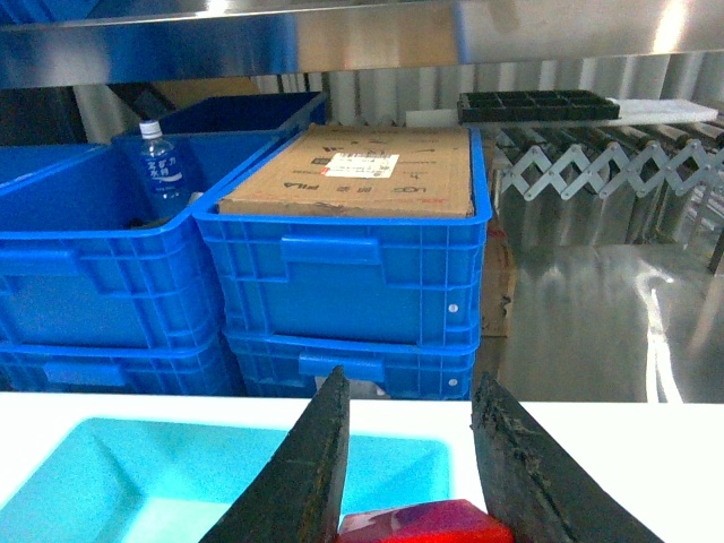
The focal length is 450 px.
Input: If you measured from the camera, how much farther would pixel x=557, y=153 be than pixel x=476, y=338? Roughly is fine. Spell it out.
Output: seventy-two centimetres
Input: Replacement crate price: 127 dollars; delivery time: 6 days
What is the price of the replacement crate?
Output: 127 dollars
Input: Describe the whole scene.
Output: Two dark gripper fingers reach in from the bottom of the view, with a shiny red item between them and an open turquoise container below on a white surface. Behind them are stacked blue plastic crates, one topped with a brown cardboard box and another holding a bottle. Metal shelving and a folding lattice fill the right side.
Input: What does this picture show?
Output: A gripper with two dark fingers holds a red object above an open turquoise container, with blue crates on a shelf behind.
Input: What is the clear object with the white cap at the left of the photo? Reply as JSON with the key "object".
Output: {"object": "plastic bottle"}
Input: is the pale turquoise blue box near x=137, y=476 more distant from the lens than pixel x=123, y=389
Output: nope
